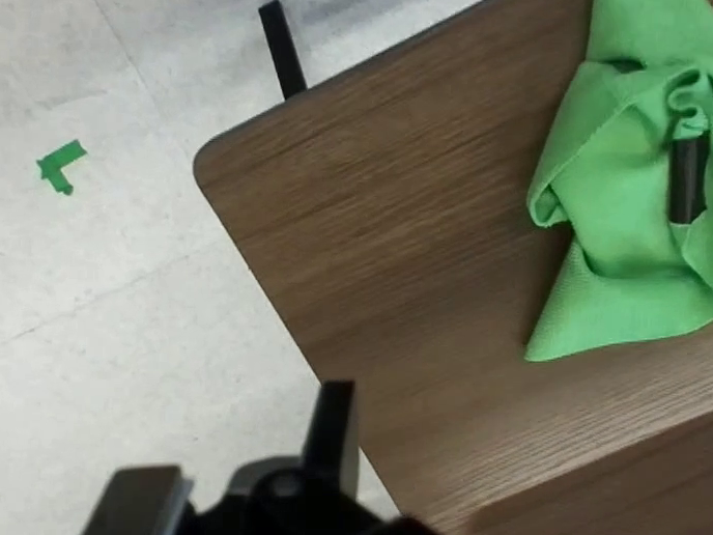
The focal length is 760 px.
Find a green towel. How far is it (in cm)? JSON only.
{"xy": [675, 81], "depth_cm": 36.4}
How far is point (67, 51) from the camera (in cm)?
104.9
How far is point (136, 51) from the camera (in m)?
1.05
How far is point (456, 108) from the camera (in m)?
0.41
